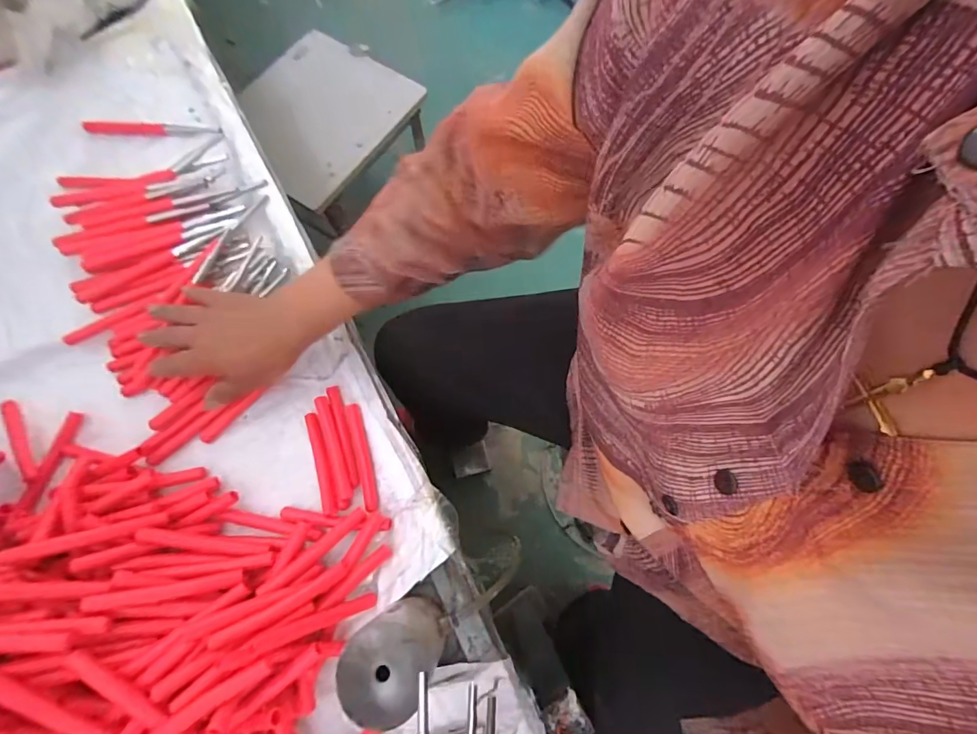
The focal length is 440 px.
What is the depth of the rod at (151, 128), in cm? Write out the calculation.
Edge pixels: (82, 127), (220, 132)
Physical span ≈ 17.4 cm
Apparent span = √((220 − 82)² + (132 − 127)²) = 138 px
Distance = focal length × physical span / apparent span = 440 × 17.4 / 138 = 55.5 cm
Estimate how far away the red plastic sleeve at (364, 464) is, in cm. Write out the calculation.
Edge pixels: (352, 404), (374, 511)
Physical span ≈ 11.0 cm
Apparent span = √((374 − 352)² + (511 − 404)²) = 109 px
Distance = focal length × physical span / apparent span = 440 × 11.0 / 109 = 44.4 cm
